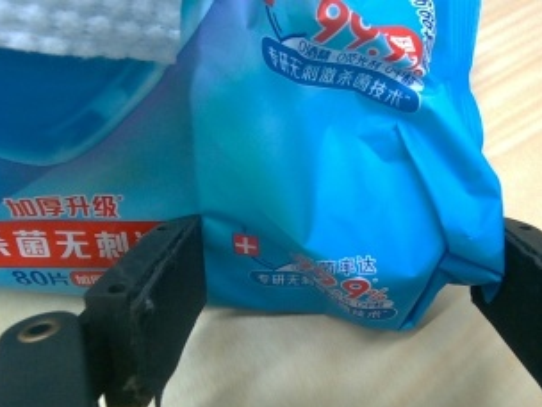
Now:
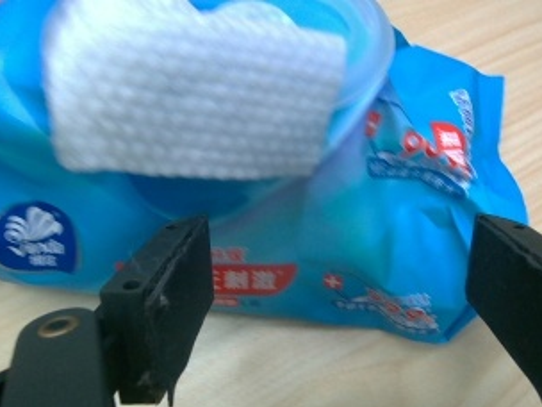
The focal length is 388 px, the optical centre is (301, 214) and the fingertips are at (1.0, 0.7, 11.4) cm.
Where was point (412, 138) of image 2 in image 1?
[331, 6]
